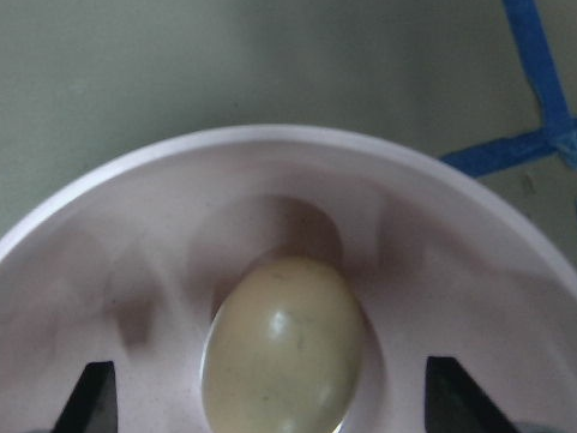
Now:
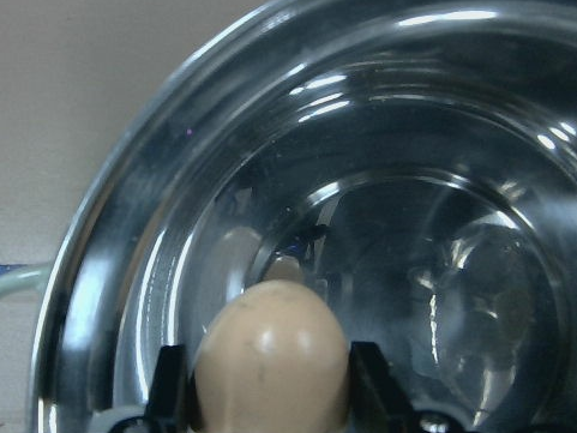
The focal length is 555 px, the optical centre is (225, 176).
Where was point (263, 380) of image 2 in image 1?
moved
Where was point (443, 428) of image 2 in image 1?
on the gripper
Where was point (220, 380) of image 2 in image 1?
moved
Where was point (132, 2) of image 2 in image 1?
out of view
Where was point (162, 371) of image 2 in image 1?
on the gripper
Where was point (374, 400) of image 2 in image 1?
on the gripper
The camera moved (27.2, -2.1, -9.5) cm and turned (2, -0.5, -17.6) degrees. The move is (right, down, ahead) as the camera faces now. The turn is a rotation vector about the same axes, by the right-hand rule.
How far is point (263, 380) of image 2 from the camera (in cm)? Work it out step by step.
Match in image 1: it moved, so can't triangulate
Depth by eye ≈ 14.2 cm
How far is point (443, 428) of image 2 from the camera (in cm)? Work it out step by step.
Match in image 1: it moves with the camera, so can't triangulate
Depth by eye ≈ 10.9 cm
